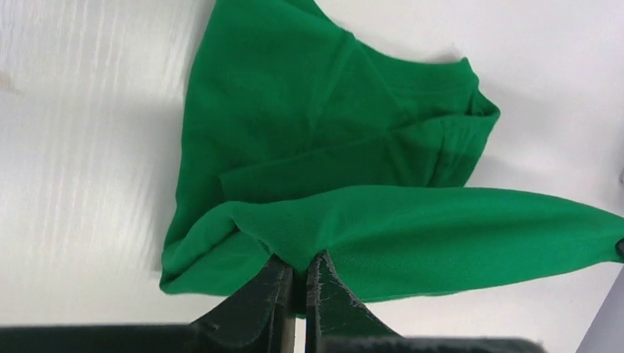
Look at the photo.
I'd like the distance from the camera to the spot at (x=356, y=110).
Options: 56 mm | 97 mm | 285 mm | 166 mm

285 mm

Estimate the camera's range to the spot at (x=117, y=160).
Options: 352 mm | 224 mm | 865 mm | 552 mm

224 mm

Straight-line distance, the spot at (x=386, y=99) to the spot at (x=85, y=210)?
Options: 213 mm | 464 mm

213 mm

Of the spot at (x=98, y=145) and the spot at (x=386, y=99), which is a longer way from the camera?
Options: the spot at (x=98, y=145) | the spot at (x=386, y=99)

the spot at (x=386, y=99)

Find the distance between the spot at (x=302, y=183) and the camera.
Options: 280 mm | 403 mm

280 mm

Who's closer to the camera, the spot at (x=517, y=185) or the spot at (x=85, y=210)?
Options: the spot at (x=85, y=210) | the spot at (x=517, y=185)

the spot at (x=85, y=210)

